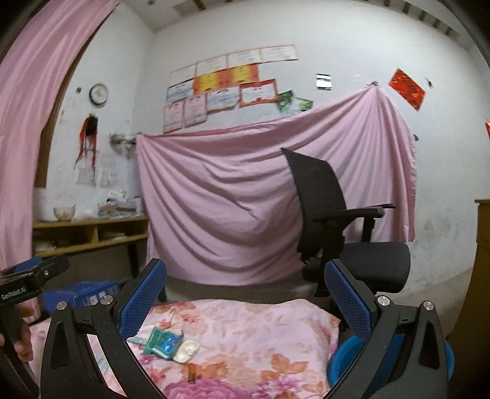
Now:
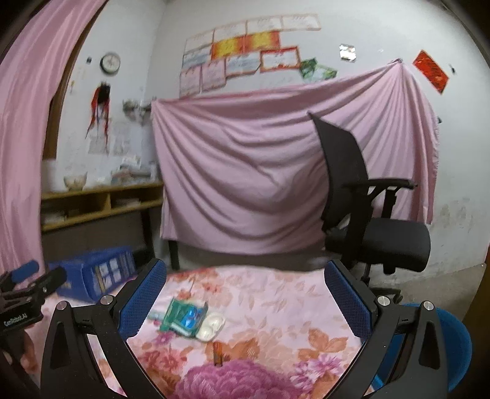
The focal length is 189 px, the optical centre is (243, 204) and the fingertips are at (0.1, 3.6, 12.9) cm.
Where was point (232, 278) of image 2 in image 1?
[208, 310]
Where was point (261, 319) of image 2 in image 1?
[232, 345]
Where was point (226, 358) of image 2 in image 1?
[198, 377]
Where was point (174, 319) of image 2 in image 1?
[155, 344]
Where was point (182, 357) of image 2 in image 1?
[161, 375]
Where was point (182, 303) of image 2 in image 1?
[163, 331]
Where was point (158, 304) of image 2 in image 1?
[143, 332]
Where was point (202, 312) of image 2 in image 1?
[179, 339]
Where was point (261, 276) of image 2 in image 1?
[234, 308]
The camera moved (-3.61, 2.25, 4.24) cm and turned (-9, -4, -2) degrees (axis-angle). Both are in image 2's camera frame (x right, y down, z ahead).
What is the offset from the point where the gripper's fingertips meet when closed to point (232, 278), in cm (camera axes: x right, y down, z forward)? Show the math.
In image 1: (208, 310)
Lens distortion: too large to triangulate
Depth by eye ≈ 36.0 cm
Right of the camera ≈ -2.2 cm
Down from the camera ≈ 14.7 cm
Offset = (right, down, depth) − fingertips = (-2.2, 14.7, 36.0) − (0.1, 3.6, 12.9) = (-2.3, 11.1, 23.1) cm
Would closing now pinch that exact spot? no
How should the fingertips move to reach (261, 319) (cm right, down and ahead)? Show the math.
In image 1: (232, 345)
Lens distortion: too large to triangulate
Depth by eye ≈ 25.3 cm
Right of the camera ≈ 2.9 cm
Down from the camera ≈ 17.7 cm
Offset = (right, down, depth) − fingertips = (2.9, 17.7, 25.3) − (0.1, 3.6, 12.9) = (2.8, 14.1, 12.4) cm
Would closing now pinch that exact spot? no
